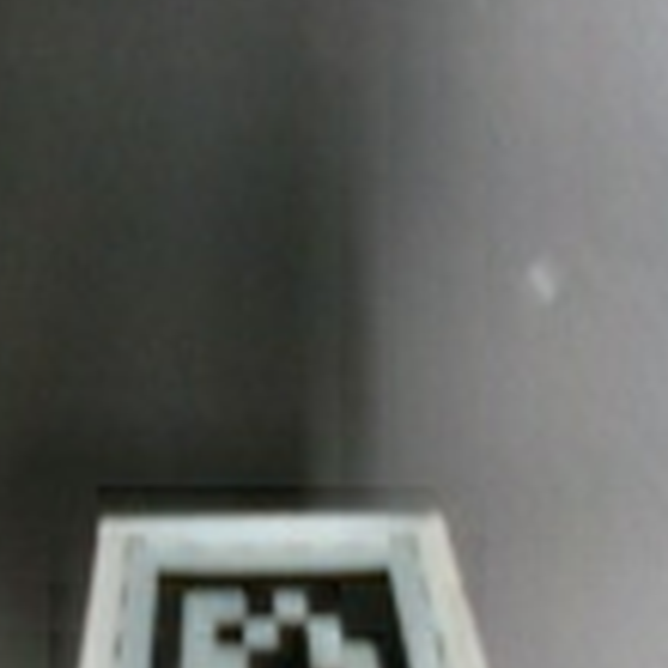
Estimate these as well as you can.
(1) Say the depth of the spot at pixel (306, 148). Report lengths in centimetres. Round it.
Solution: 10 centimetres.
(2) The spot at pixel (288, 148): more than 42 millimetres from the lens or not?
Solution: Yes.
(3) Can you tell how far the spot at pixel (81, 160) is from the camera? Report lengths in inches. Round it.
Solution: 4 inches.
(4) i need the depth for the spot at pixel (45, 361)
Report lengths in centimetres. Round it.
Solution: 10 centimetres.
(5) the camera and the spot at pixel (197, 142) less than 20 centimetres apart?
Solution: Yes.
